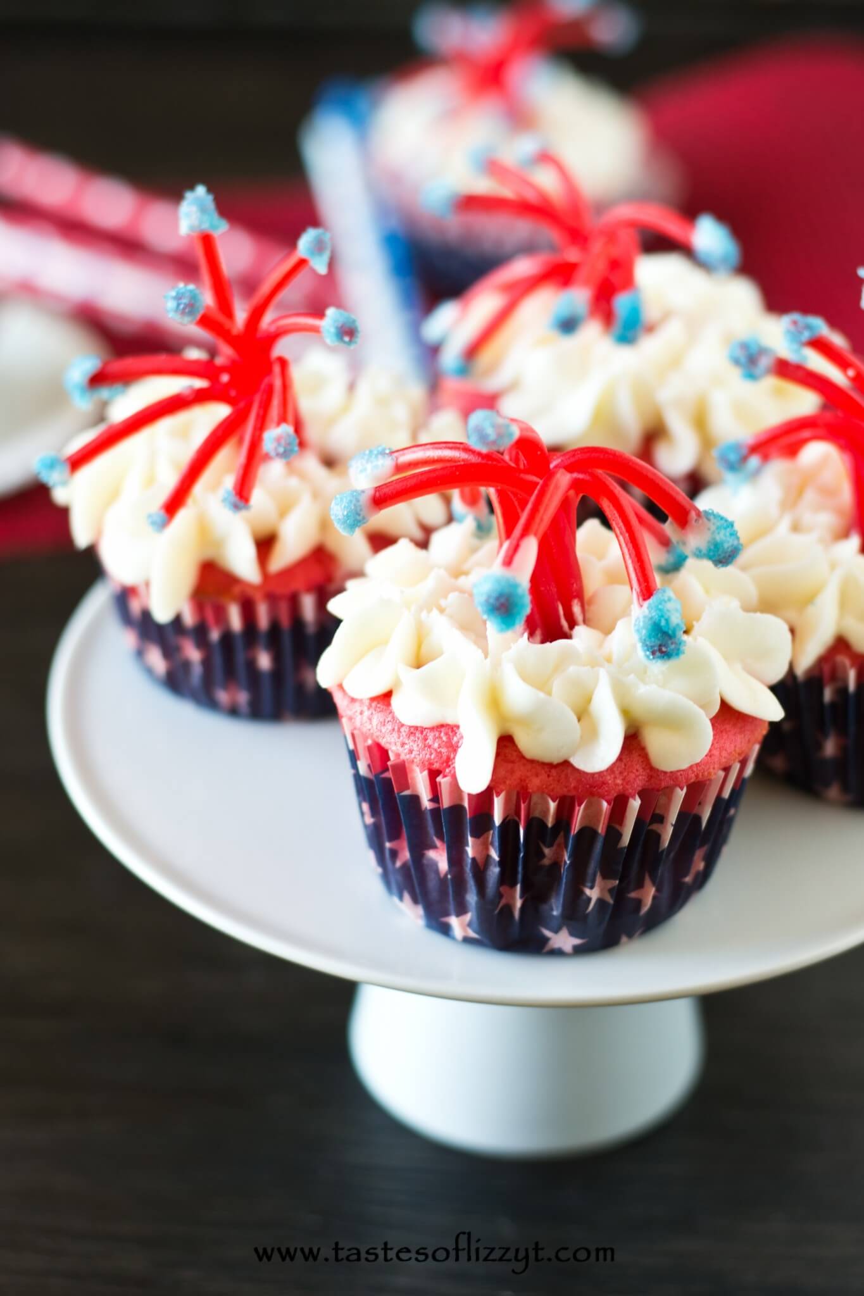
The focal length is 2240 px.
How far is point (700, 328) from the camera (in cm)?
45.8
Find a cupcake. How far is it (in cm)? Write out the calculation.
Position in the image: (544, 698)
Edge pixels: (509, 423), (575, 952)
Span in the image = sqrt((575 - 509)**2 + (952 - 423)**2) = 533 px
True span ~ 8.6 cm
Distance = focal length * true span / span in the image = 2240 * 8.6 / 533 = 36.1 cm
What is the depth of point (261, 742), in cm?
42.4
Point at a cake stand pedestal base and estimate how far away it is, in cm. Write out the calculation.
Position in the image: (525, 1068)
Edge pixels: (354, 1063), (695, 1076)
Span in the image = sqrt((695 - 354)**2 + (1076 - 1063)**2) = 341 px
True span ~ 6.5 cm
Distance = focal length * true span / span in the image = 2240 * 6.5 / 341 = 42.7 cm
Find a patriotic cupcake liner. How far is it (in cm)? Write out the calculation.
Position in the image: (538, 852)
Edge pixels: (367, 840), (713, 863)
Span in the image = sqrt((713 - 367)**2 + (863 - 840)**2) = 347 px
True span ~ 5.7 cm
Distance = focal length * true span / span in the image = 2240 * 5.7 / 347 = 36.8 cm
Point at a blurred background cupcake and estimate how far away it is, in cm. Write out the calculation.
Position in the image: (235, 485)
Edge pixels: (211, 197), (223, 710)
Span in the image = sqrt((223 - 211)**2 + (710 - 197)**2) = 513 px
True span ~ 9.5 cm
Distance = focal length * true span / span in the image = 2240 * 9.5 / 513 = 41.5 cm
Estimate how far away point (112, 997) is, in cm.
45.6
